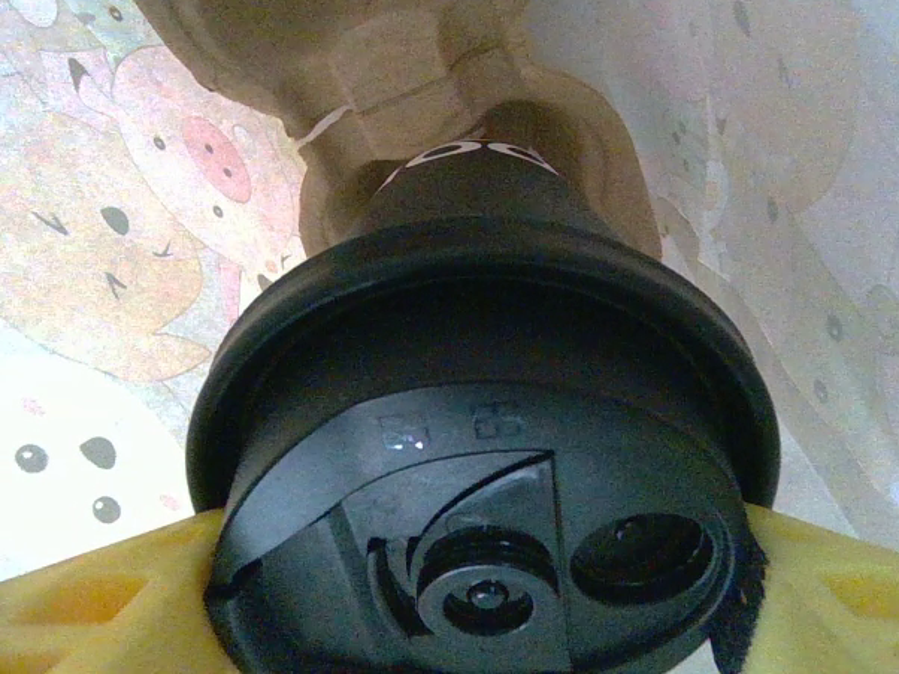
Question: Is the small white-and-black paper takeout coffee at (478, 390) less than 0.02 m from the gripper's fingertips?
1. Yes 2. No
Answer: 2

